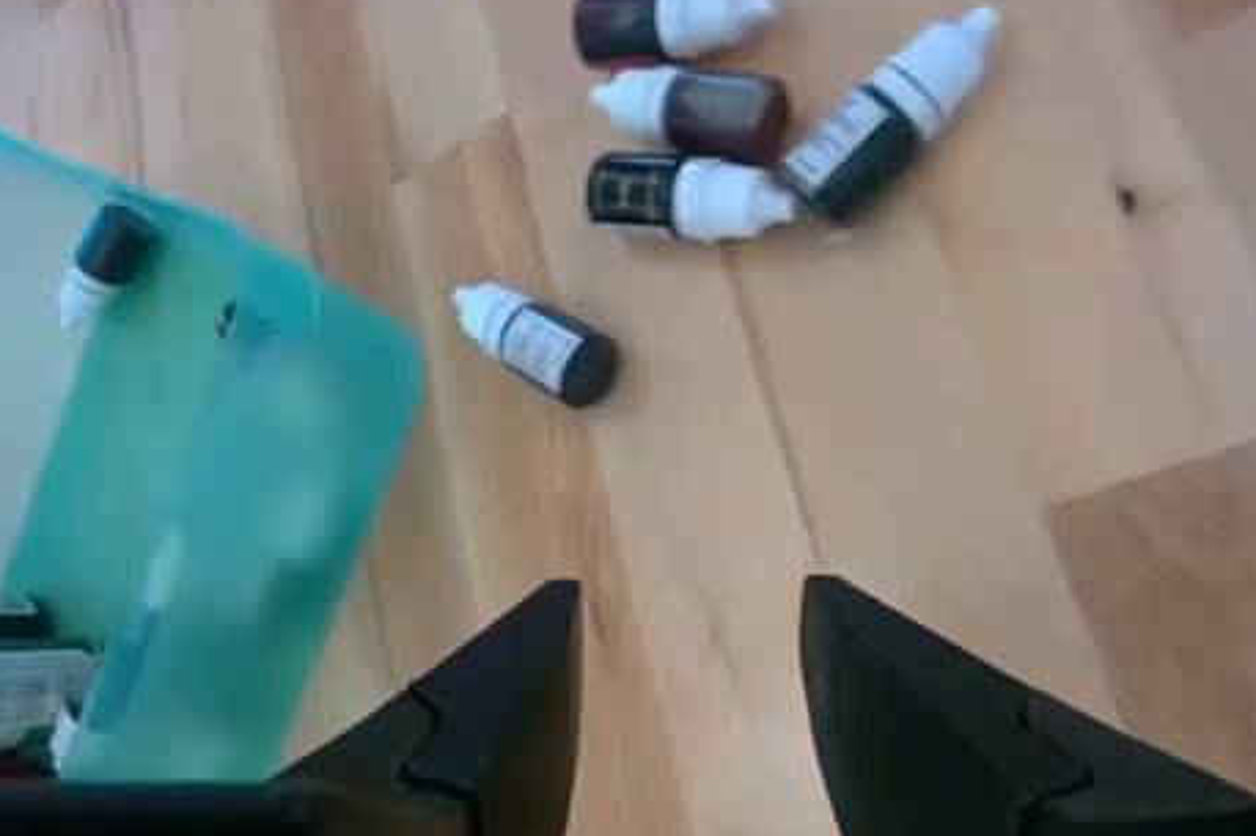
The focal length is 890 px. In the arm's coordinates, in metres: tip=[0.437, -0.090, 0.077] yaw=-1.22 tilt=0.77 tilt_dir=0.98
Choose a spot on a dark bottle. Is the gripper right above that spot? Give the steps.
Dark bottle: pixel (529, 334)
Going straight down, the gripper lands at: (868, 648)
Error right in the picture ≈ -0.067 m
Error up in the picture ≈ 0.073 m
Picture right, in the arm's axes = (cos(yaw), sin(yaw)) = (cos(-1.22), sin(-1.22)) = (0.344, -0.939)
Picture up, in the arm's axes = (-sin(yaw), cos(yaw)) = (0.939, 0.344)
Move = error right * picture right + error up * picture up = -0.067 * (0.344, -0.939) + 0.073 * (0.939, 0.344) = (0.045, 0.088) m
New position = tip + move = (0.437, -0.090) + (0.045, 0.088) = (0.482, -0.002) m
Distance to move = sqrt(0.045^2 + 0.088^2) = 0.099 m
Lined up (within 0.02 m)? 0.099 >= 0.02, so no
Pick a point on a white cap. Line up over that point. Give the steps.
White cap: pixel (729, 199)
Going straight down, the gripper lands at: (868, 648)
Error right in the picture ≈ -0.017 m
Error up in the picture ≈ 0.094 m
Picture right, in the arm's axes = (cos(yaw), sin(yaw)) = (cos(-1.22), sin(-1.22)) = (0.344, -0.939)
Picture up, in the arm's axes = (-sin(yaw), cos(yaw)) = (0.939, 0.344)
Move = error right * picture right + error up * picture up = -0.017 * (0.344, -0.939) + 0.094 * (0.939, 0.344) = (0.082, 0.048) m
New position = tip + move = (0.437, -0.090) + (0.082, 0.048) = (0.519, -0.042) m
Distance to move = sqrt(0.082^2 + 0.048^2) = 0.095 m
Lined up before moving (within 0.02 m)? 0.095 >= 0.02, so no
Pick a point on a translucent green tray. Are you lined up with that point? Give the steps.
Translucent green tray: pixel (34, 446)
Going straight down, the gripper lands at: (868, 648)
Error right in the picture ≈ -0.306 m
Error up in the picture ≈ 0.082 m
Picture right, in the arm's axes = (cos(yaw), sin(yaw)) = (cos(-1.22), sin(-1.22)) = (0.344, -0.939)
Picture up, in the arm's axes = (-sin(yaw), cos(yaw)) = (0.939, 0.344)
Move = error right * picture right + error up * picture up = -0.306 * (0.344, -0.939) + 0.082 * (0.939, 0.344) = (-0.028, 0.316) m
New position = tip + move = (0.437, -0.090) + (-0.028, 0.316) = (0.409, 0.226) m
Distance to move = sqrt((-0.028)^2 + 0.316^2) = 0.317 m
Lined up (within 0.02 m)? 0.317 >= 0.02, so no
